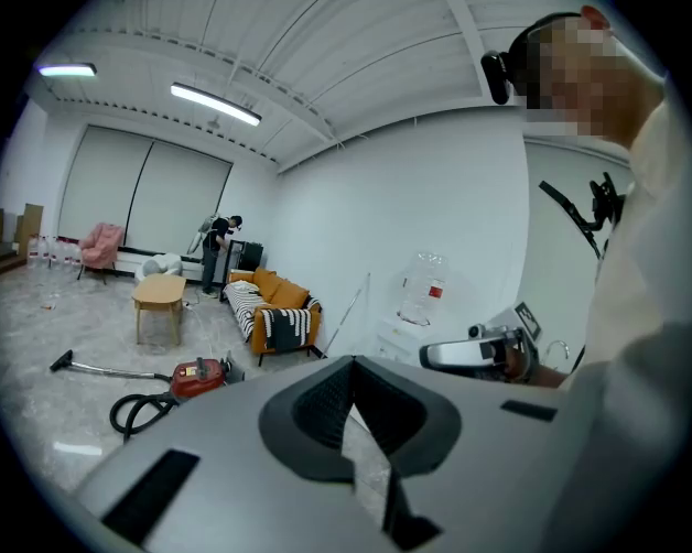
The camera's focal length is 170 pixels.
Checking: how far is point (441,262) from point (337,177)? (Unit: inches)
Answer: 67.6 inches
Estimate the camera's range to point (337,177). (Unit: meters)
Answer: 1.949 meters
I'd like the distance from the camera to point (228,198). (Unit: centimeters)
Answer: 278.0 centimeters
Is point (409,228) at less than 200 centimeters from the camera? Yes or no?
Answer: yes
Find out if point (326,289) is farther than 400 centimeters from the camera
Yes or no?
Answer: no
